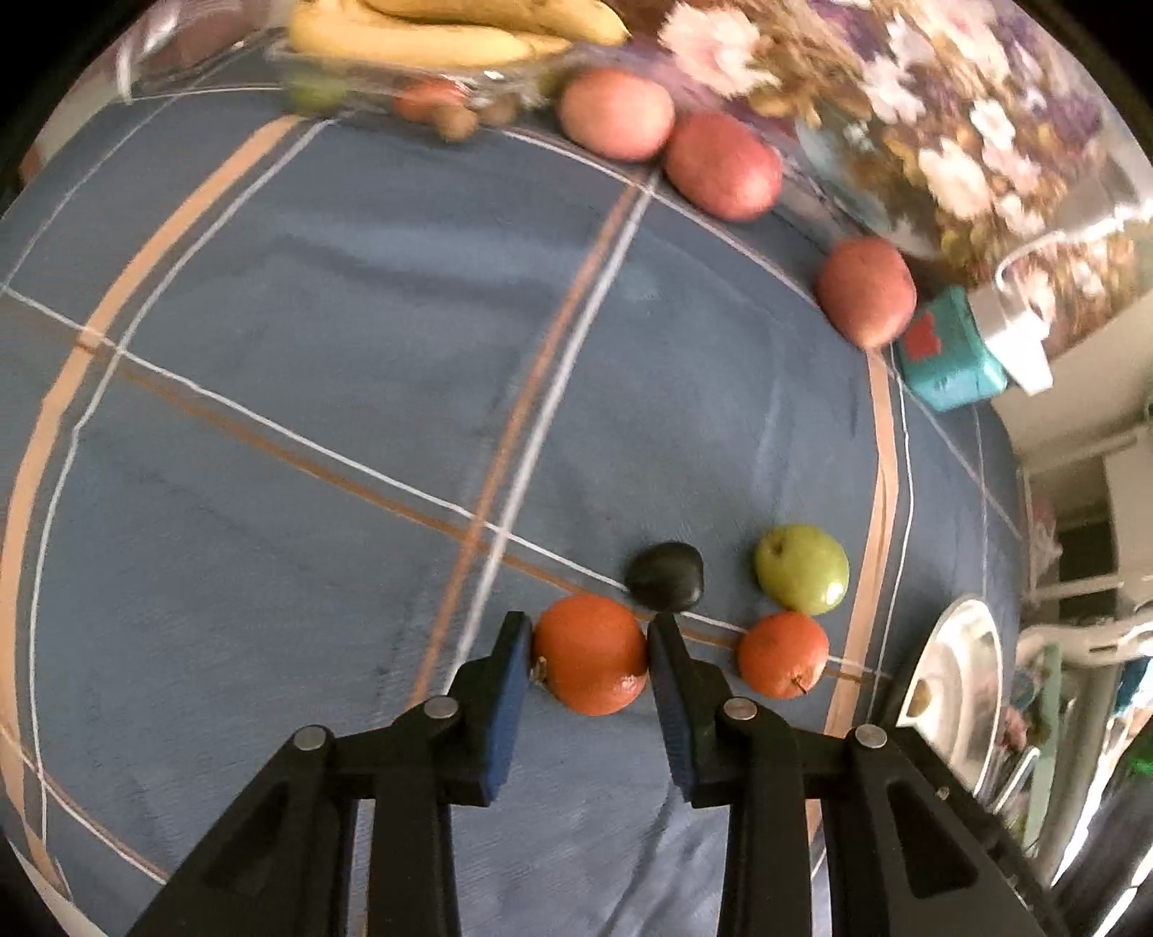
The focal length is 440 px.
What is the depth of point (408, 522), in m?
0.14
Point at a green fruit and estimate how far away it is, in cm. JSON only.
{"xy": [802, 567], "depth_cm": 16.4}
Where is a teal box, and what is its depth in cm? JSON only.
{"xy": [950, 369], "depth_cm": 24.7}
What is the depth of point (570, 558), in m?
0.16
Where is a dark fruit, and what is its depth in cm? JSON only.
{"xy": [662, 577], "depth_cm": 15.5}
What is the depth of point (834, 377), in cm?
23.7
